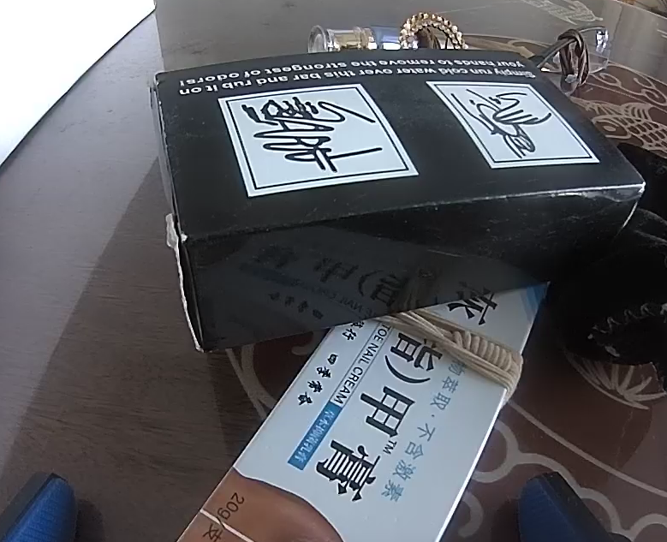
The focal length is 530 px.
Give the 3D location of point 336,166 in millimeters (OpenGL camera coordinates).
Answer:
(1, 22, -112)

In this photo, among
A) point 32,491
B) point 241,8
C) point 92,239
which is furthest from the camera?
point 241,8

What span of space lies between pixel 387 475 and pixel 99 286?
95 millimetres

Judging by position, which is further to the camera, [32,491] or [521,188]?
[521,188]

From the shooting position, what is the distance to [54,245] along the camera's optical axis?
15.1 centimetres

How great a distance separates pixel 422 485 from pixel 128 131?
0.553ft

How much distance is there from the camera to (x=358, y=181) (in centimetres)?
10.9

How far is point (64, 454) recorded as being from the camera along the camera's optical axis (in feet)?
0.349

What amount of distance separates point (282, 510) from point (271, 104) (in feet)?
0.303

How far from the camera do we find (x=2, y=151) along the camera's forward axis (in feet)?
0.578

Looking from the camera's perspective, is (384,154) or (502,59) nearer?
(384,154)

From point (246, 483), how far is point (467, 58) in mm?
138

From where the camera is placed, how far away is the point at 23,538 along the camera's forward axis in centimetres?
7.5

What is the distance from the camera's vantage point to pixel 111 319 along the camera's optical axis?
0.133 meters

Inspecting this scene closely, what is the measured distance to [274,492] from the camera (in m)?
0.094

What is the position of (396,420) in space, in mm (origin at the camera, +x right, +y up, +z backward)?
(13, -31, -106)

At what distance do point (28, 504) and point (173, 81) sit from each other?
0.108m

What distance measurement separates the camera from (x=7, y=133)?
6.97 inches

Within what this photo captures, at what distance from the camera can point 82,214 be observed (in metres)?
0.160

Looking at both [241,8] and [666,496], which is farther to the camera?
[241,8]

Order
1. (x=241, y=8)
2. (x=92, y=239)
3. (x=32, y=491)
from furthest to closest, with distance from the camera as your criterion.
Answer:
(x=241, y=8), (x=92, y=239), (x=32, y=491)

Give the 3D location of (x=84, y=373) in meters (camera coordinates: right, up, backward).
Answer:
(-0.063, -0.025, -0.121)

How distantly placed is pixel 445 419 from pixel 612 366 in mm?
60
